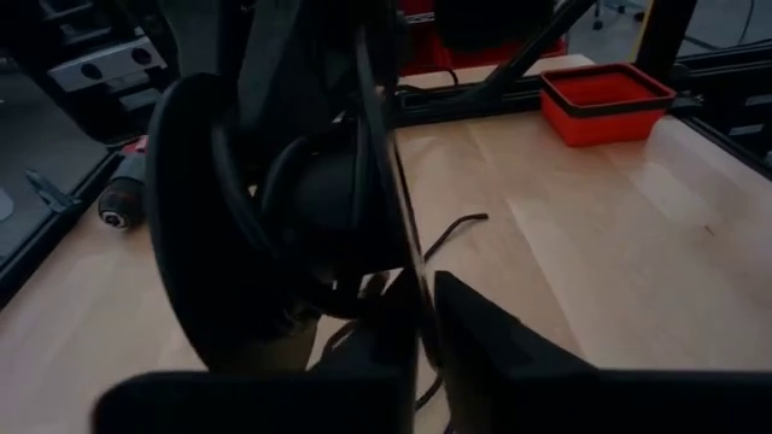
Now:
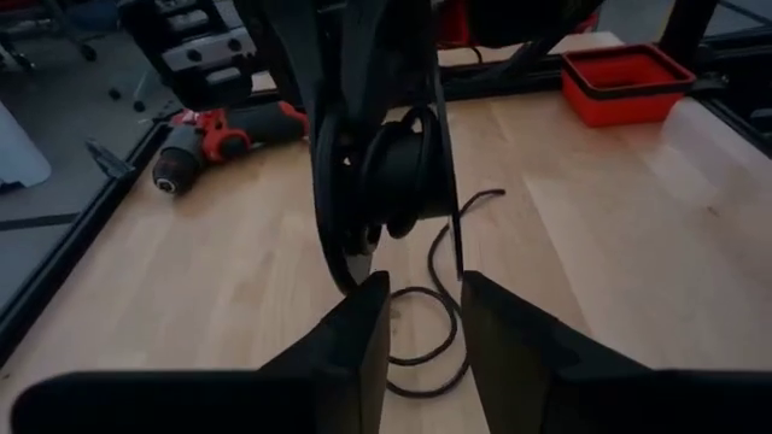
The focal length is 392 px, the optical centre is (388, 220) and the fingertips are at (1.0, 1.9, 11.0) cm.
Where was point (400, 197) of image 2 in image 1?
[334, 231]
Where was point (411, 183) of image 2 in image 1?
[347, 212]
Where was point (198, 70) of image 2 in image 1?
[107, 92]
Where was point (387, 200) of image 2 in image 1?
[315, 235]
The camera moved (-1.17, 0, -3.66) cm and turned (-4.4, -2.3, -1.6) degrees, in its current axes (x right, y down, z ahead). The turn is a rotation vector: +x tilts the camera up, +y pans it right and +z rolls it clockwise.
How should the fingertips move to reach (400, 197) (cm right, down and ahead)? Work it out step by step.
In image 1: (334, 231)
Lens distortion: small
Without the rotation = (334, 231) rotated by (4.4, 2.3, 1.6) degrees = (350, 200)
Shift in x = 350 - 400 = -50 px
Pixels from centre = 350 - 388 = -38 px
Depth = (focal length · move right - pixels from centre · move ahead) / shift = (392 · (-1.17) - (-38) · (-3.66)) / (-50) = (-458.64 - 139.08) / (-50) = -597.72 / (-50) = 12.0 cm
Right of the camera = (x - centre x) · depth / focal length = (400 - 388) · 12.0 / 392 = 0.4 cm
Down from the camera = (y - centre y) · depth / focal length = (197 - 220) · 12.0 / 392 = -0.7 cm
From the fingertips = (right, down, depth) - fingertips = (0.4, -0.7, 12.0) - (1.0, 1.9, 11.0) = (-0.6, -2.6, 1.0) cm
Between the fingers? no
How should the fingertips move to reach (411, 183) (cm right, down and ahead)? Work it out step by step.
In image 1: (347, 212)
Lens distortion: small
Without the rotation = (347, 212) rotated by (4.4, 2.3, 1.6) degrees = (363, 181)
Shift in x = 363 - 411 = -48 px
Pixels from centre = 363 - 388 = -25 px
Depth = (focal length · move right - pixels from centre · move ahead) / shift = (392 · (-1.17) - (-25) · (-3.66)) / (-48) = (-458.64 - 91.5) / (-48) = -550.14 / (-48) = 11.5 cm
Right of the camera = (x - centre x) · depth / focal length = (411 - 388) · 11.5 / 392 = 0.7 cm
Down from the camera = (y - centre y) · depth / focal length = (183 - 220) · 11.5 / 392 = -1.1 cm
From the fingertips = (right, down, depth) - fingertips = (0.7, -1.1, 11.5) - (1.0, 1.9, 11.0) = (-0.3, -3.0, 0.5) cm
Between the fingers? no
